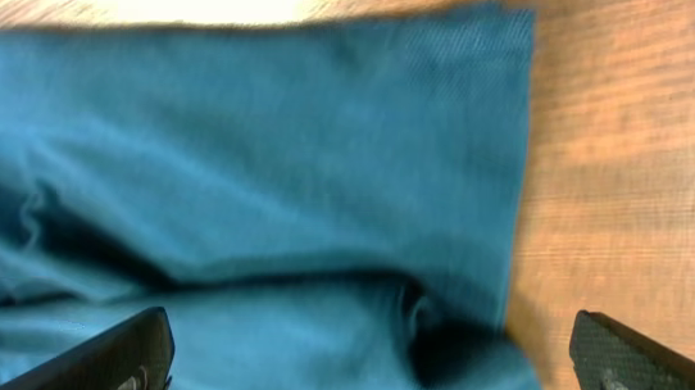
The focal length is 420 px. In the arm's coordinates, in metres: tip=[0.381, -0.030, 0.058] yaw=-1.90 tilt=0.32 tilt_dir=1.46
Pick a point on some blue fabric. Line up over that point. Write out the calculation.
Blue fabric: pixel (258, 178)
Spot straight below the gripper: (438, 192)
Error right in the image ≈ -0.076 m
Error up in the image ≈ -0.008 m (measured in the arm's xy plane; from this camera angle, the point appears above the landing spot)
Image right, in the arm's axes = (cos(yaw), sin(yaw)) = (cos(-1.90), sin(-1.90)) = (-0.323, -0.946)
Image up, in the arm's axes = (-sin(yaw), cos(yaw)) = (0.946, -0.323)
Move = error right * image right + error up * image up = -0.076 * (-0.323, -0.946) + (-0.008) * (0.946, -0.323) = (0.017, 0.074) m
Target = tip + move = (0.381, -0.030) + (0.017, 0.074) = (0.398, 0.044) m
Distance to move = sqrt(0.017^2 + 0.074^2) = 0.076 m
Already lined up (within 0.02 m)? 0.076 >= 0.02, so no
